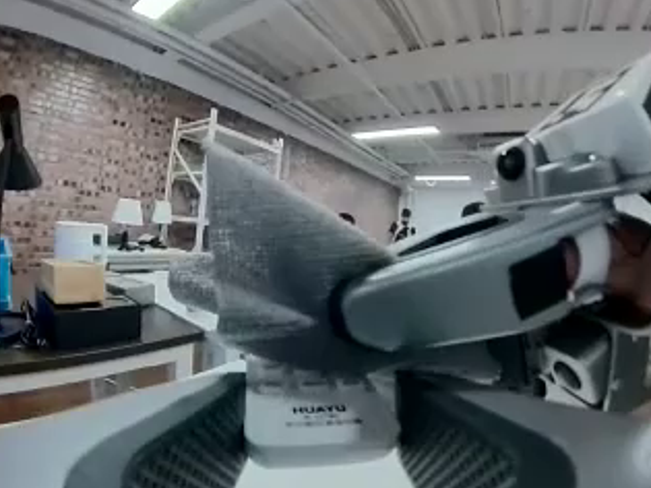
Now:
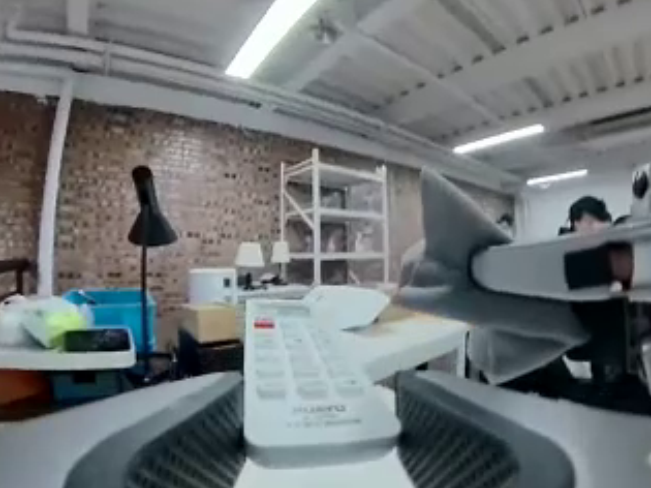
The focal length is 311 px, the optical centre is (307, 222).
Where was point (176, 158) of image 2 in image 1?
[62, 95]
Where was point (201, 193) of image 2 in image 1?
[84, 138]
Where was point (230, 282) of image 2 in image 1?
[100, 239]
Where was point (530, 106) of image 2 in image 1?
[430, 107]
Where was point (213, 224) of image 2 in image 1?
[93, 174]
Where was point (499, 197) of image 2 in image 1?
[386, 187]
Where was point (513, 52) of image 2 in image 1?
[427, 53]
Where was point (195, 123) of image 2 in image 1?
[89, 58]
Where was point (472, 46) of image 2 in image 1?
[390, 38]
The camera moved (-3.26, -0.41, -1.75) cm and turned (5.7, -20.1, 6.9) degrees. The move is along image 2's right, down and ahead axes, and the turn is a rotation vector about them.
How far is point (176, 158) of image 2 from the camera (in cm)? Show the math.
Match in image 1: (62, 95)
Lens distortion: too large to triangulate
Estimated depth ≈ 267.8 cm
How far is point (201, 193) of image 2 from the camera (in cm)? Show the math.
Match in image 1: (84, 138)
Lens distortion: too large to triangulate
Estimated depth ≈ 276.9 cm
